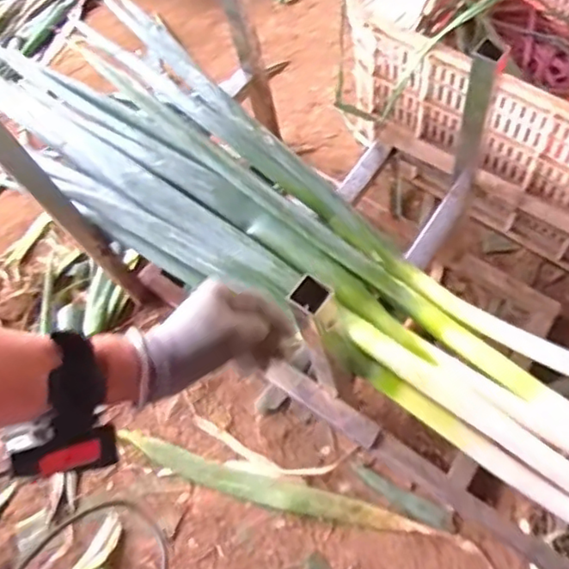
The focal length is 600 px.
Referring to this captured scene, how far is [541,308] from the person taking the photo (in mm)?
818

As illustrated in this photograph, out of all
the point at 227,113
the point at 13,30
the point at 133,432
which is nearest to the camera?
the point at 227,113

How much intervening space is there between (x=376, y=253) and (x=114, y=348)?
331mm

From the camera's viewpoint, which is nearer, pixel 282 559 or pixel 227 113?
pixel 227 113

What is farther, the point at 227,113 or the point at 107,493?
the point at 107,493

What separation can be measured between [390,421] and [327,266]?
0.269 metres

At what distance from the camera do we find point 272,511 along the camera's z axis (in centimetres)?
79.4

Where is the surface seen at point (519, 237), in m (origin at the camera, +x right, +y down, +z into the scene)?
(0.346, -0.070, 0.857)

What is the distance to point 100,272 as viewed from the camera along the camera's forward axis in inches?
36.84

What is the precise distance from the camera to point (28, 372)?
0.419 metres

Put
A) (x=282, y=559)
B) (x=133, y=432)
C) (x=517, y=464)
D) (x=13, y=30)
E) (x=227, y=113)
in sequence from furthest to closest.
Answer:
1. (x=13, y=30)
2. (x=133, y=432)
3. (x=282, y=559)
4. (x=227, y=113)
5. (x=517, y=464)

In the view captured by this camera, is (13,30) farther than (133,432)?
Yes

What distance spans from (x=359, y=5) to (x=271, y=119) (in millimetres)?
231

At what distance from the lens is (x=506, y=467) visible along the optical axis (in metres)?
0.597

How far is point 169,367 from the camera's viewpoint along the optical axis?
1.509 ft

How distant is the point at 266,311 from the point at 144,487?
0.418m

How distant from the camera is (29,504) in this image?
0.843 m

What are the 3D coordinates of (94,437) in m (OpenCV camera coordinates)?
(-0.130, 0.103, 0.454)

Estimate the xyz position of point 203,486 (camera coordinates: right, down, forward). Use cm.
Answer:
(-9.9, 24.9, 82.5)

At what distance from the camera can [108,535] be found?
0.815 m

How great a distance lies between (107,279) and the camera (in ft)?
3.044

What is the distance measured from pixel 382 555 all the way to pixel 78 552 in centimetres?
36.6

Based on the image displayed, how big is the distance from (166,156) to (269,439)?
0.388 m
